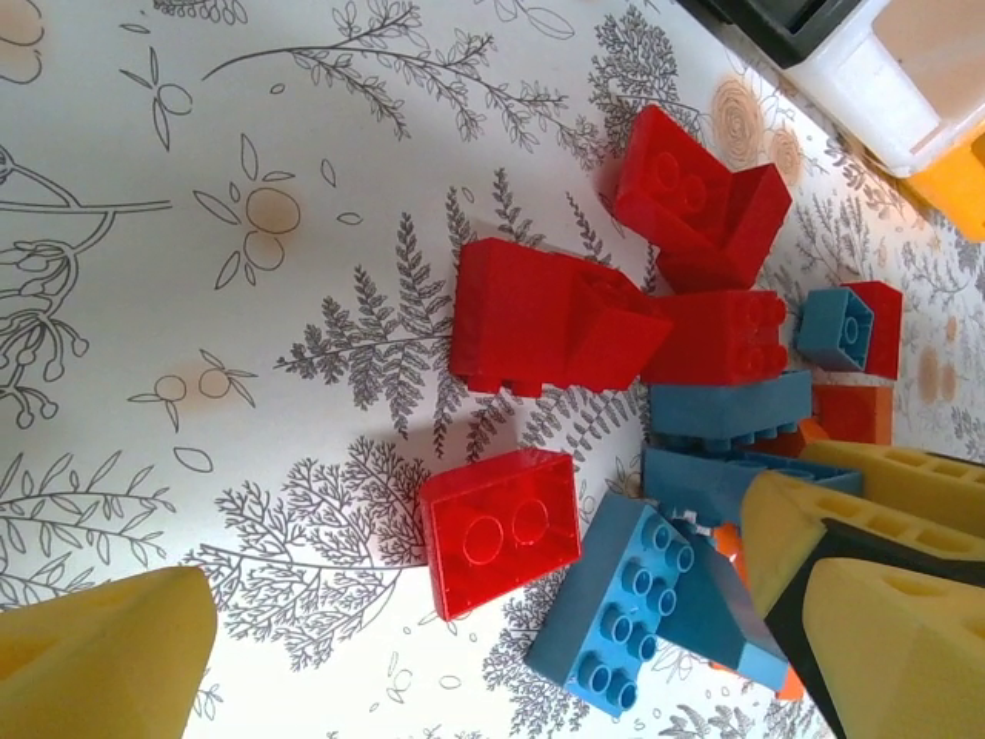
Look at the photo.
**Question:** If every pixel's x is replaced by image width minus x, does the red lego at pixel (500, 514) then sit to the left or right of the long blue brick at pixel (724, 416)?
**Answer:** Right

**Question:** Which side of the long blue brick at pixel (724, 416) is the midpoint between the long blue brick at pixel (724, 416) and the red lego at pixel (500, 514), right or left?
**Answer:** Left

